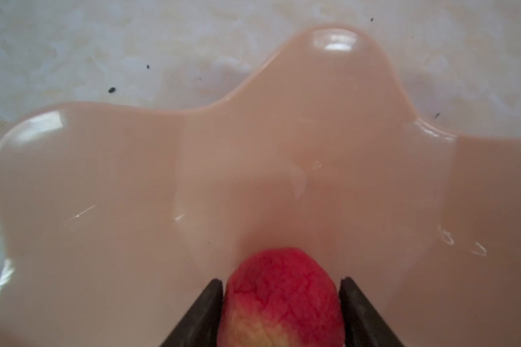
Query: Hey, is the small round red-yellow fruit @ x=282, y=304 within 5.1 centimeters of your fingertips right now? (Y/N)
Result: Y.
